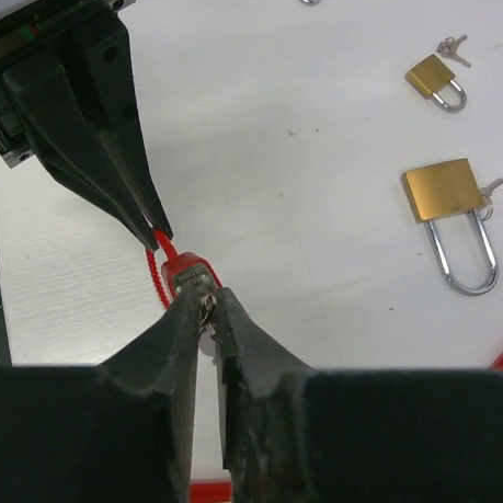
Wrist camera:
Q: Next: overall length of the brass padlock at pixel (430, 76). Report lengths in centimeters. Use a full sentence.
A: In real life, the brass padlock at pixel (430, 76) is about 5.9 centimeters long.
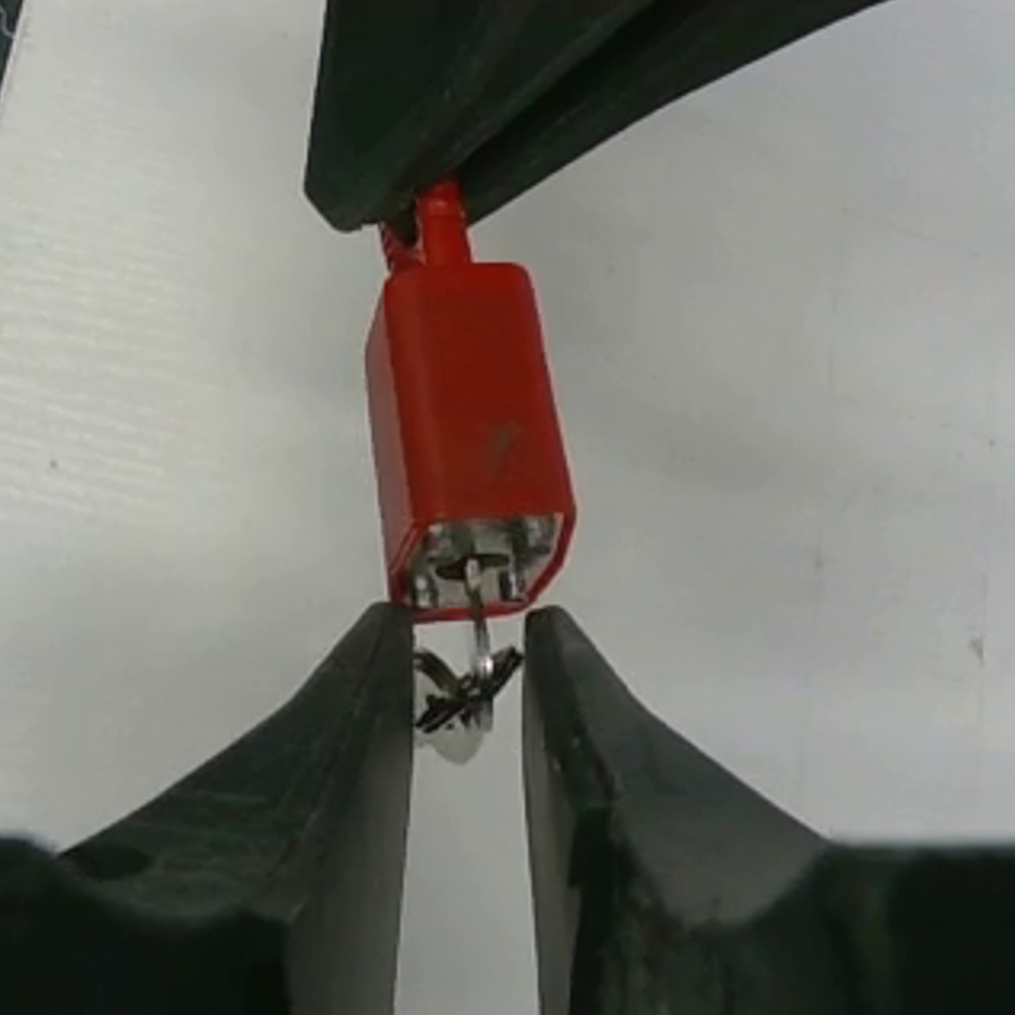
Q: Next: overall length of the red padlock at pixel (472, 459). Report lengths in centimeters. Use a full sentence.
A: In real life, the red padlock at pixel (472, 459) is about 4.9 centimeters long.
